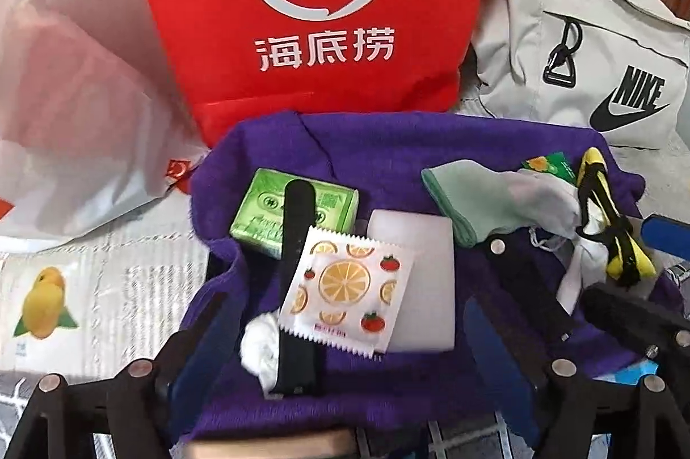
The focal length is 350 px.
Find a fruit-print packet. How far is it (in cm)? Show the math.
Pixel: (343, 301)
Opposite edges: (329, 345), (361, 237)
Apparent span = √((361 - 329)² + (345 - 237)²) = 113 px
Real span ≈ 6.3 cm
Distance from the camera = focal length × real span / apparent span = 350 × 6.3 / 113 = 19.5 cm
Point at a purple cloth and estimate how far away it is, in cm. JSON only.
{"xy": [378, 155], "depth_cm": 27.5}
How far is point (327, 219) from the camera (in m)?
0.221
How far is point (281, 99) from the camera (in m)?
0.256
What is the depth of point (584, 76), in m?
0.248
